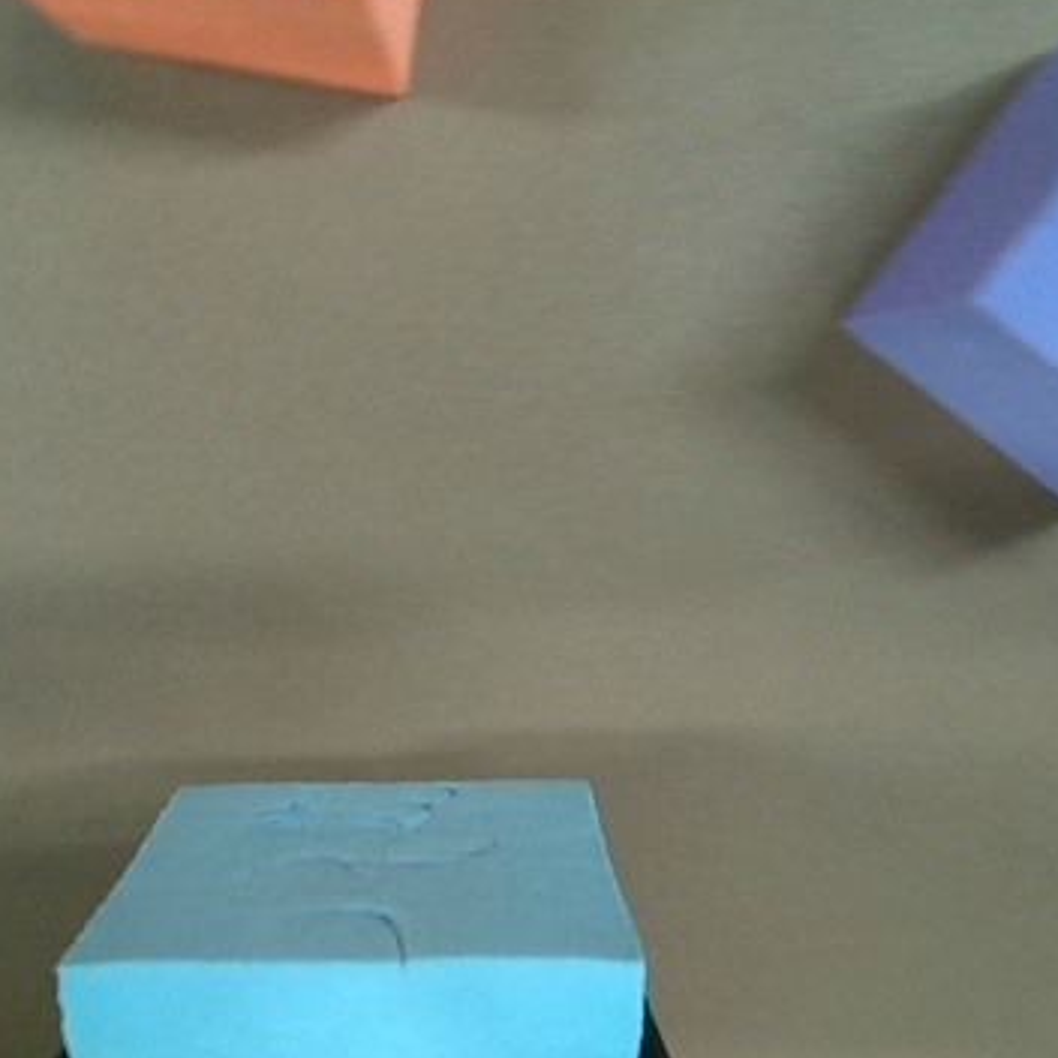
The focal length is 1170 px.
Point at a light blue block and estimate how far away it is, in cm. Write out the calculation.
Pixel: (356, 1002)
Edges: (67, 1042), (638, 1042)
Size in the image = 638 - 67 = 571 px
True size ~ 5.9 cm
Depth = focal length * true size / size in the image = 1170 * 5.9 / 571 = 12.1 cm
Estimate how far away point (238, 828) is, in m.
0.156
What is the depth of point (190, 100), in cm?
21.3
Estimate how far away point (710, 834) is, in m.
0.232
